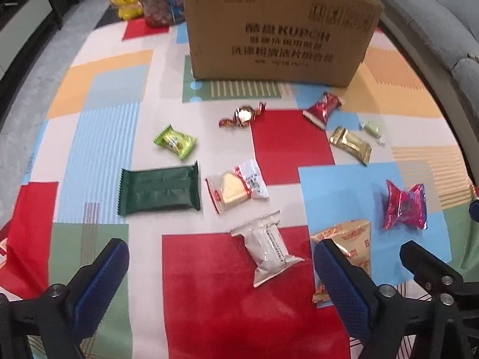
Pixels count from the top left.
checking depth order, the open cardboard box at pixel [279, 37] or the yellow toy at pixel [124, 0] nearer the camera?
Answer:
open cardboard box
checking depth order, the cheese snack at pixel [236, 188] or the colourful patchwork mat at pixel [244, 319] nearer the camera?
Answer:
colourful patchwork mat
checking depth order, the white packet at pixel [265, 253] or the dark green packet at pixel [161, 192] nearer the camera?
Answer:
white packet
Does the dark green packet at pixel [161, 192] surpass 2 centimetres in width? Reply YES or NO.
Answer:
YES
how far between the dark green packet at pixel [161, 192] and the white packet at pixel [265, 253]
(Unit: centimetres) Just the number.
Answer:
12.2
